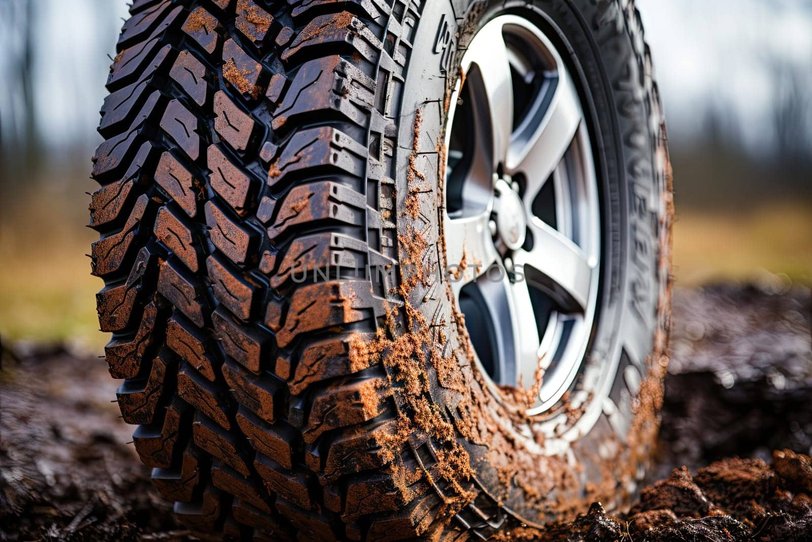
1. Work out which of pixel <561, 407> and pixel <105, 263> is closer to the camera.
pixel <105, 263>
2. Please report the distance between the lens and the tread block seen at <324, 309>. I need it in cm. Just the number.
35.1
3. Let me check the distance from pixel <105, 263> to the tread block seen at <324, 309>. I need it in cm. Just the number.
13.2
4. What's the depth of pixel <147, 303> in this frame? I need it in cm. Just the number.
38.9
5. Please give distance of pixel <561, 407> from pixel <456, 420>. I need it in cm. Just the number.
14.6
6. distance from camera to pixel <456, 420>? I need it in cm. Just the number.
39.7
